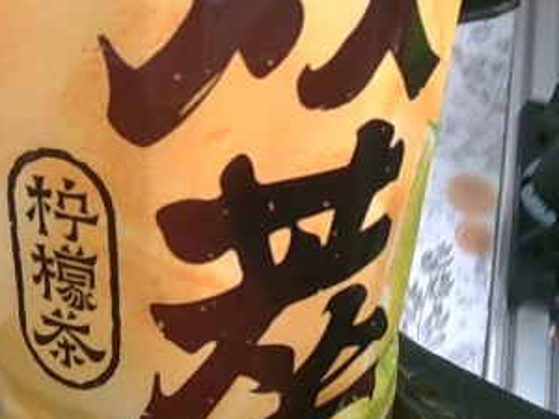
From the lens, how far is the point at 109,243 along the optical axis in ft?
0.21

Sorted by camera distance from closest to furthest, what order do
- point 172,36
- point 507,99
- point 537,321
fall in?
1. point 172,36
2. point 537,321
3. point 507,99

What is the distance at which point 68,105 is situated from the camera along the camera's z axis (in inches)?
2.34

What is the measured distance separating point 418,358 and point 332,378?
0.03 meters

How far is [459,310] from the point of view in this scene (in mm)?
533

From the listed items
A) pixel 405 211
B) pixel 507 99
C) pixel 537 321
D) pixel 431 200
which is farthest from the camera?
pixel 507 99

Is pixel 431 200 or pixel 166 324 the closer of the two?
pixel 166 324

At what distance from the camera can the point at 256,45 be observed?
5.8 centimetres

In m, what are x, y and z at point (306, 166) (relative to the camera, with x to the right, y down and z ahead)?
(0.002, -0.004, 0.065)

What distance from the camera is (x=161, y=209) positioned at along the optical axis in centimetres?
6.3

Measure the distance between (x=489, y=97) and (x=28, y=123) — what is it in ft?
2.08

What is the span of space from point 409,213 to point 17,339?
0.04m

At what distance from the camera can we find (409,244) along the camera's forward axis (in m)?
0.08

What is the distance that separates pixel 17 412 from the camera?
0.08 metres

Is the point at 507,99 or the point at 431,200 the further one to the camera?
the point at 507,99

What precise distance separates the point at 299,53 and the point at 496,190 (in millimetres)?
565

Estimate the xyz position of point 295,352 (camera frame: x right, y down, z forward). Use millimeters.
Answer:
(1, 14, 74)

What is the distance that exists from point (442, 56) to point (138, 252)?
0.04 m

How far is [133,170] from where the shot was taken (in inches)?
2.40

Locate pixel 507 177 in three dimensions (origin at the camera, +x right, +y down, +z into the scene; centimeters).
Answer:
(17.9, -2.5, 61.0)

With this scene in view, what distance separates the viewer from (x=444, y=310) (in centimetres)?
53.1

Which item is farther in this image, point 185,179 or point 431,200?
point 431,200
